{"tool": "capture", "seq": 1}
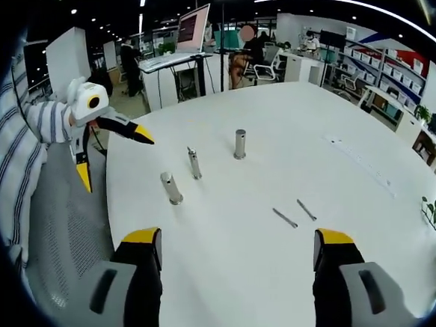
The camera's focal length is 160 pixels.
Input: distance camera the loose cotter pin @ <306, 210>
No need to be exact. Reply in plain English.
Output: Depth: 239 mm.
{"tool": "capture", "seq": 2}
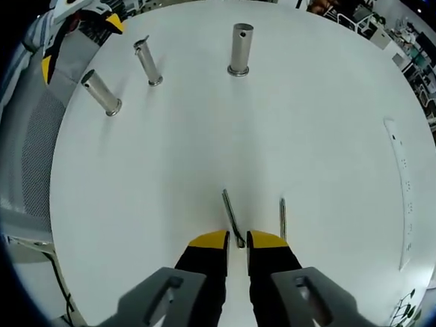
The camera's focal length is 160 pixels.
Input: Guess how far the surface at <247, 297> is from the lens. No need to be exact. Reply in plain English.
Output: Around 105 mm.
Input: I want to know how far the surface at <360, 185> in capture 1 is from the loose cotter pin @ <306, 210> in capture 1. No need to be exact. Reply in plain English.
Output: Approximately 185 mm.
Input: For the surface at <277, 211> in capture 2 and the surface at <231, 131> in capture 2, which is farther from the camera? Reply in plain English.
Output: The surface at <231, 131> in capture 2 is the more distant one.
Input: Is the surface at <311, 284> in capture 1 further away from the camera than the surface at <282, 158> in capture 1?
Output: nope
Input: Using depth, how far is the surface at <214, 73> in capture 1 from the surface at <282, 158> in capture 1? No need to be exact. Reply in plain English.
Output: They're about 1972 mm apart.
